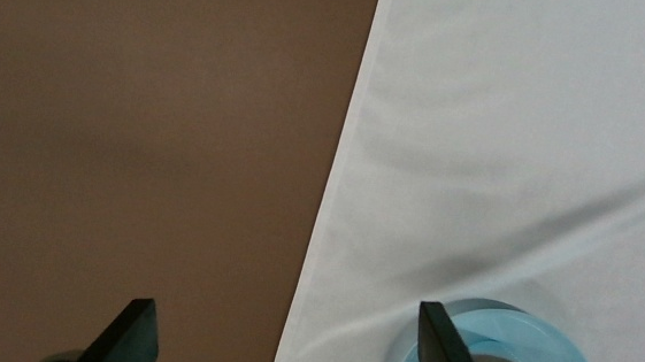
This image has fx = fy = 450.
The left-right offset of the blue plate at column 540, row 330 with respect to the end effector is 22.1 centimetres right.
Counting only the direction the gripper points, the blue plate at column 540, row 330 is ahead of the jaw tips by 24.0 centimetres.
